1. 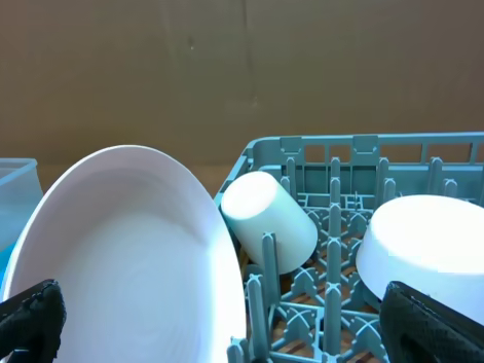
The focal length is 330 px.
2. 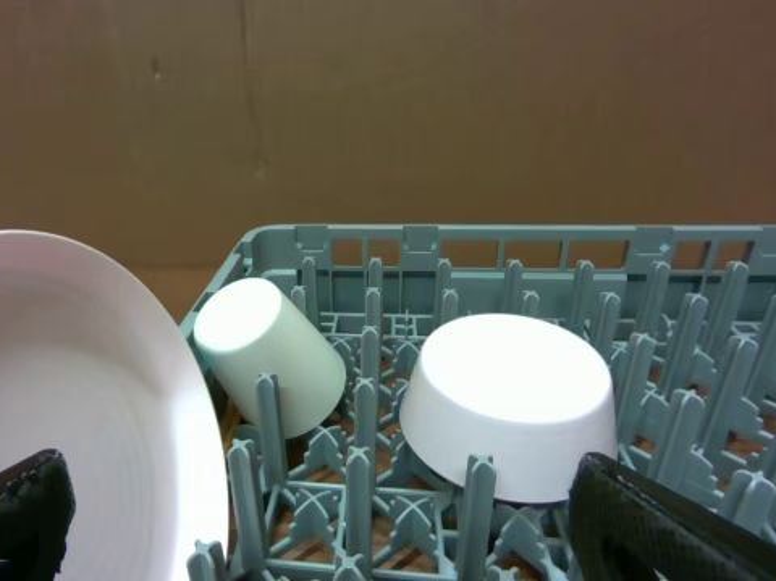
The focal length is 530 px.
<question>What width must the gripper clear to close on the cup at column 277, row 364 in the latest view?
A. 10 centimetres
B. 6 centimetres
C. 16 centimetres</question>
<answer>B</answer>
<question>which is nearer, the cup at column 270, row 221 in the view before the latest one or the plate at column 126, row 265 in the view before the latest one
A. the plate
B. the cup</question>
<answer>A</answer>
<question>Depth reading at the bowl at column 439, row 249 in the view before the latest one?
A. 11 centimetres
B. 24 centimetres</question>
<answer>B</answer>
